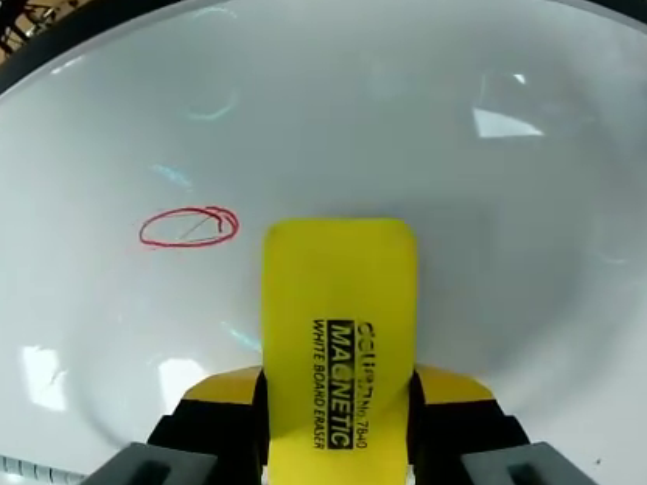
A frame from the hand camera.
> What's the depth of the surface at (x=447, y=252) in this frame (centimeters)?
12.5cm
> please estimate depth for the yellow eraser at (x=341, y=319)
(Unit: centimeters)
9.3cm
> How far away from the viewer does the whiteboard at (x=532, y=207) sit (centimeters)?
12.4cm
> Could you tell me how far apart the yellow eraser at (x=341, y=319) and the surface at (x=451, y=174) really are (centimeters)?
7.9cm
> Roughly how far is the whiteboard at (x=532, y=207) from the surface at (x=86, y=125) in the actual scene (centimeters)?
24.5cm
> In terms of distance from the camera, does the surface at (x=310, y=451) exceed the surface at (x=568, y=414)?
no
